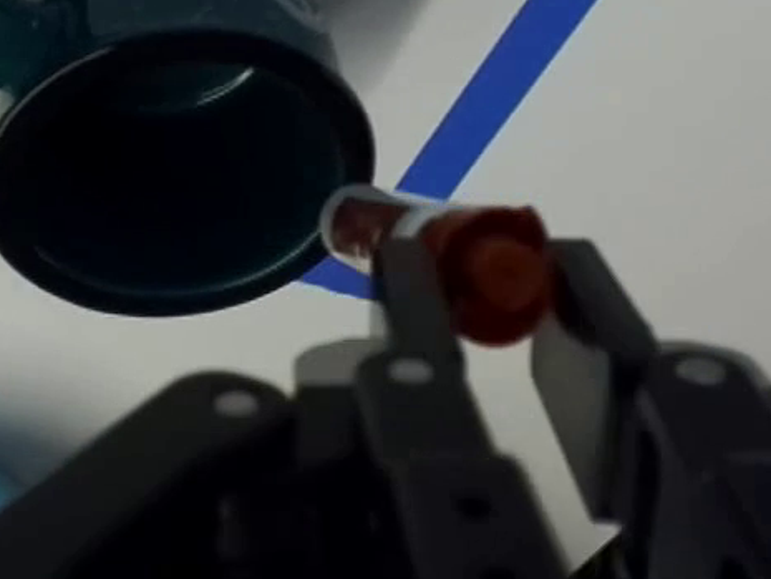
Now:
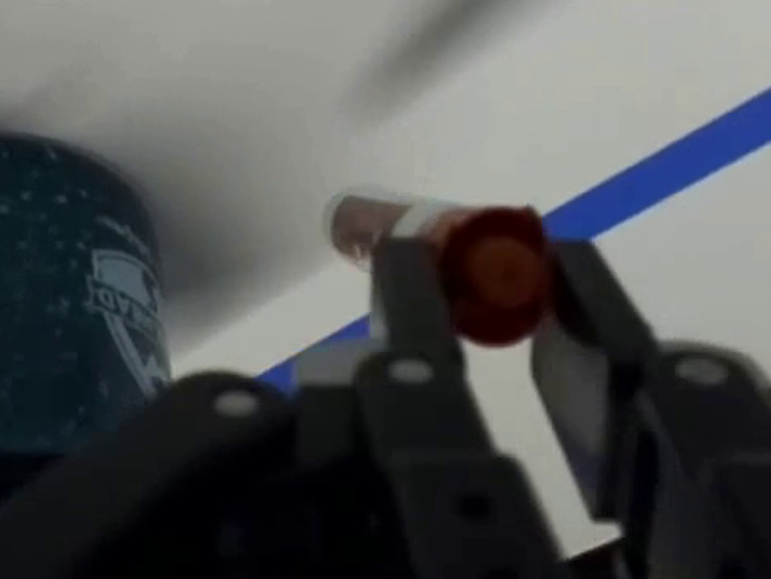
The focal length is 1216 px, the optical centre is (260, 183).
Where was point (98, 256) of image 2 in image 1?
out of view
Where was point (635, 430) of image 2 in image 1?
on the gripper
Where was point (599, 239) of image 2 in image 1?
out of view
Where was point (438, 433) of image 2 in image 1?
on the gripper
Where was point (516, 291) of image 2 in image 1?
on the gripper
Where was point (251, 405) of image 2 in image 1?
on the gripper
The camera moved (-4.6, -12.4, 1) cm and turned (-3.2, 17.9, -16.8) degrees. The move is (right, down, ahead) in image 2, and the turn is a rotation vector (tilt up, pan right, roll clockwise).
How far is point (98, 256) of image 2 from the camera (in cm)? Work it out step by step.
In image 1: out of view, so can't triangulate
Depth ≈ 30.4 cm
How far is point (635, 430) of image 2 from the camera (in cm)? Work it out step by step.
In image 1: it moves with the camera, so can't triangulate
Depth ≈ 13.2 cm
